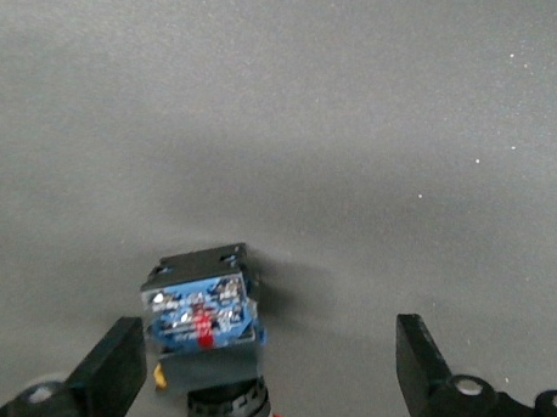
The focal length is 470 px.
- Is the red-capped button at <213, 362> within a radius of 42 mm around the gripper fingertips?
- yes
